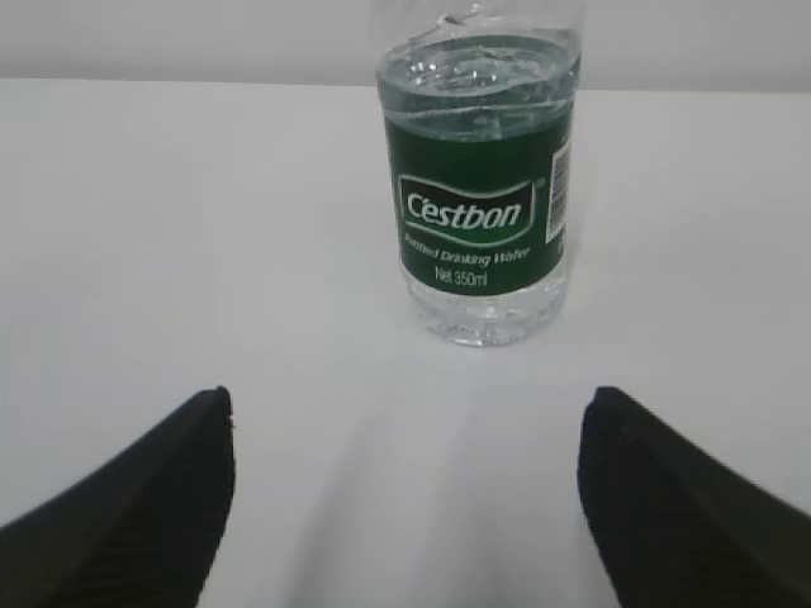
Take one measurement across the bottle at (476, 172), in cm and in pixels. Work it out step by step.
Actual span: about 5.4 cm
Edge pixels: (392, 172), (568, 172)
Span in the image = 568 - 392 = 176 px
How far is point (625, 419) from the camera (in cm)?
10.1
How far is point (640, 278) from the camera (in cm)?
23.5
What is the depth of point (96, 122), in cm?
42.2
